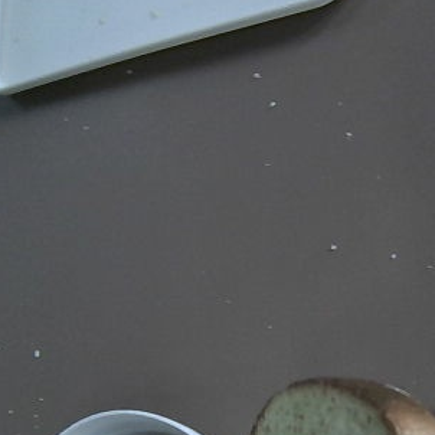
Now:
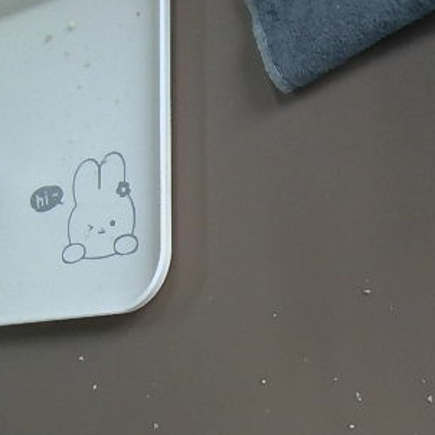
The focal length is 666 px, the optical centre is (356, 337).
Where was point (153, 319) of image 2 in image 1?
[352, 16]
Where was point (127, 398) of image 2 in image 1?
[316, 110]
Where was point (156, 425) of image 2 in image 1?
[352, 134]
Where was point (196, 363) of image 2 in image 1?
[407, 56]
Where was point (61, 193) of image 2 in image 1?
out of view
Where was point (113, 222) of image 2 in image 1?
out of view
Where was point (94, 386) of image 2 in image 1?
[274, 104]
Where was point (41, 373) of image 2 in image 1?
[209, 101]
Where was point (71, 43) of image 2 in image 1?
out of view
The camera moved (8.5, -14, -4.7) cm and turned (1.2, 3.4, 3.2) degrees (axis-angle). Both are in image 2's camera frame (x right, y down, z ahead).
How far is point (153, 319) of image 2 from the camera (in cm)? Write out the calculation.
Same point in image 1: (352, 16)
Lens distortion: small
With the camera's turn undone = (352, 16) rotated by (-1.2, -3.4, -3.2) degrees = (295, 34)
Shift in y = 34 − 319 = -285 px
Pixels from centre = 34 − 337 = -303 px
Depth = (focal length × move down − pixels from centre × move ahead) / shift = (666 × (-14) − (-303) × (-4.7)) / (-285) = (-9324 − 1424.1) / (-285) = -10748.1 / (-285) = 37.7 cm
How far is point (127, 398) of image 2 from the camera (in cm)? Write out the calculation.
Same point in image 1: (316, 110)
Lens distortion: small
With the camera's turn undone = (316, 110) rotated by (-1.2, -3.4, -3.2) degrees = (264, 128)
Shift in y = 128 − 398 = -270 px
Pixels from centre = 128 − 337 = -209 px
Depth = (focal length × move down − pixels from centre × move ahead) / shift = (666 × (-14) − (-209) × (-4.7)) / (-270) = (-9324 − 982.3) / (-270) = -10306.3 / (-270) = 38.2 cm
